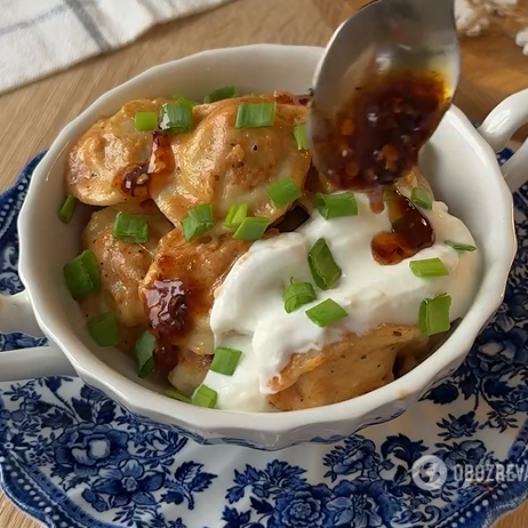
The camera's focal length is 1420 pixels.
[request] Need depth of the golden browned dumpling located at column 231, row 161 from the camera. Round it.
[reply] It's roughly 0.35 m from the lens.
